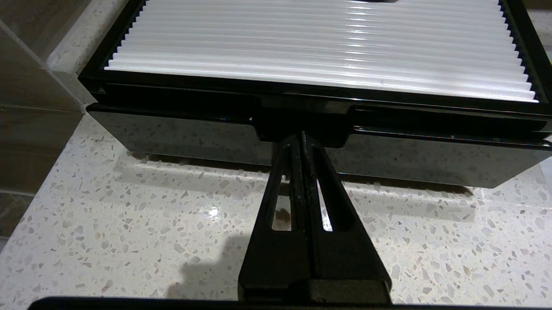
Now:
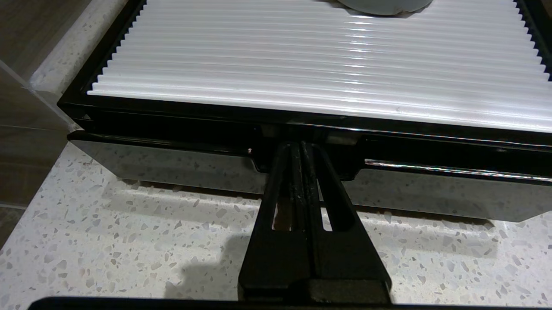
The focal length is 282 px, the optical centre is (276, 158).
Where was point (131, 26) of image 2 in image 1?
[141, 9]
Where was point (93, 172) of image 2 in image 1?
[104, 148]
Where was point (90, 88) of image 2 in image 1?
[107, 64]
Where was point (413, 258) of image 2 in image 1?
[399, 222]
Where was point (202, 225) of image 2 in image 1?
[207, 194]
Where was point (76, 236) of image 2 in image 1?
[91, 205]
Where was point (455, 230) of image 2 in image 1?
[437, 198]
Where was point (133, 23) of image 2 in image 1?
[143, 7]
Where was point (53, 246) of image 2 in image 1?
[70, 213]
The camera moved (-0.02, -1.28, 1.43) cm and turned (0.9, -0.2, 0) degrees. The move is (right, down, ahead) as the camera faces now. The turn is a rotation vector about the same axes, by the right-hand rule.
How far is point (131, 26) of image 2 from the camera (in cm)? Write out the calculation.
Match in image 1: (141, 9)
Lens distortion: small
Without the rotation = (141, 9) rotated by (-0.9, 0.2, 0) degrees = (143, 15)
Parallax in x = 143 - 131 = 12 px
Pixels from centre = 143 - 276 = -133 px
Depth = (focal length * move right - pixels from centre * move ahead) / parallax = (282 * (-0.02) - (-133) * 1.43) / 12 = (-5.64 - (-190.19)) / 12 = 184.55 / 12 = 15.4 cm
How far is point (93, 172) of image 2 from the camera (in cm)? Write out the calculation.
Match in image 1: (104, 148)
Lens distortion: small
Without the rotation = (104, 148) rotated by (-0.9, 0.2, 0) degrees = (105, 152)
Parallax in y = 152 - 172 = -20 px
Pixels from centre = 152 - 158 = -6 px
Depth = (focal length * move down - pixels from centre * move ahead) / parallax = (282 * (-1.28) - (-6) * 1.43) / (-20) = (-360.96 - (-8.58)) / (-20) = -352.38 / (-20) = 17.6 cm
